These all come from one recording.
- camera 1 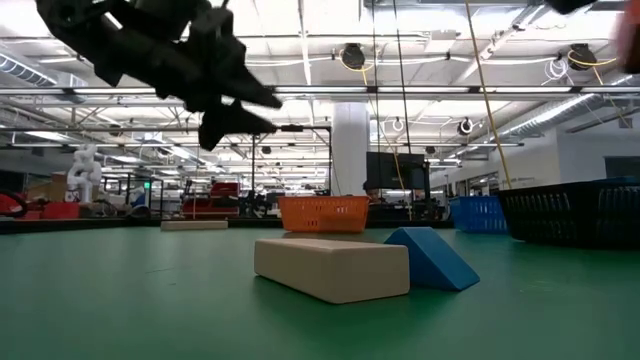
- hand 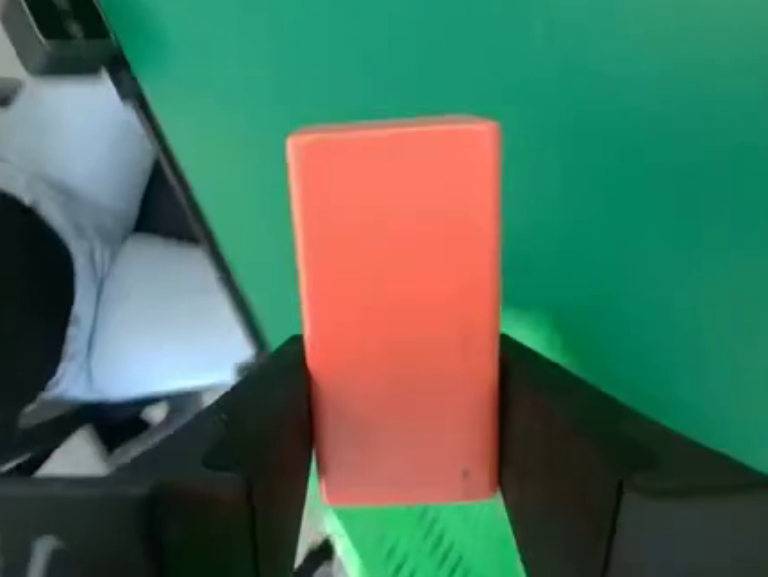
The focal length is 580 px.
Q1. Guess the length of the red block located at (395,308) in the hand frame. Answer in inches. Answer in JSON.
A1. {"answer_in": 2.3}

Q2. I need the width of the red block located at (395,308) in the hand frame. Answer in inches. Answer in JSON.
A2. {"answer_in": 1.2}

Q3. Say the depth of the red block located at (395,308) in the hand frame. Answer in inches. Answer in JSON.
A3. {"answer_in": 3.4}

